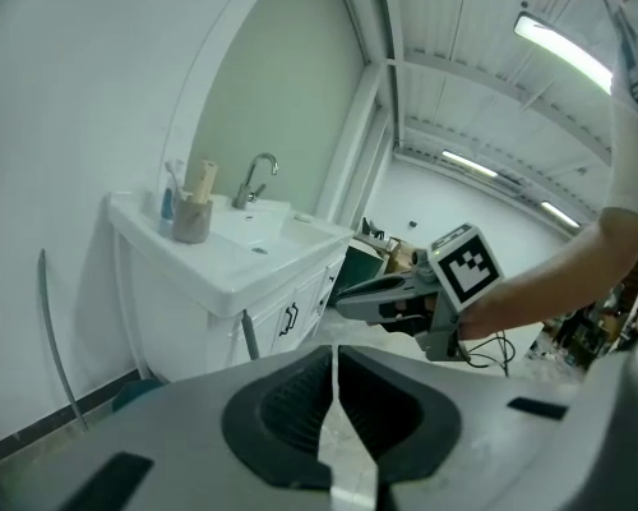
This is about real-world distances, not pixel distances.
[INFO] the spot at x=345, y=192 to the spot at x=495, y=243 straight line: 425.6 centimetres
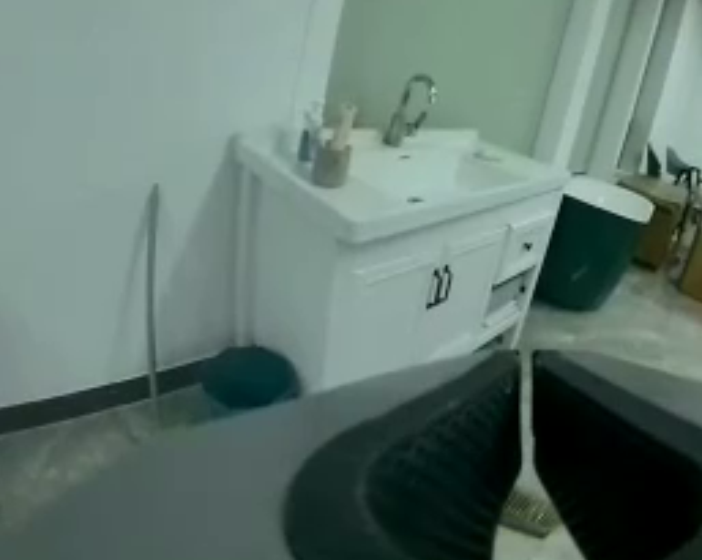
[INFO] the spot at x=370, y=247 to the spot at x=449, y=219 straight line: 25.1 centimetres
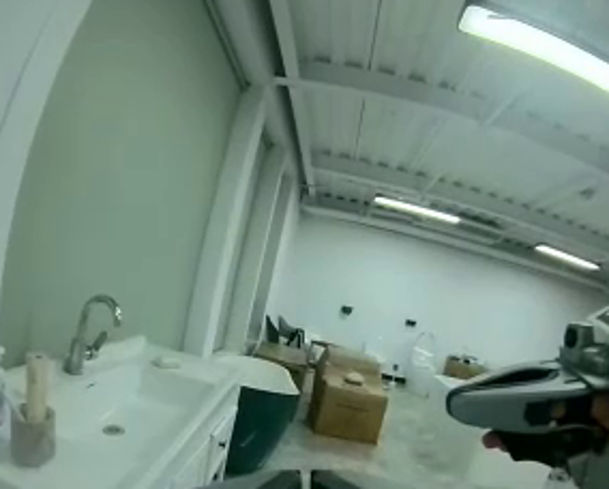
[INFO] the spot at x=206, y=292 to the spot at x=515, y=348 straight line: 502.7 centimetres
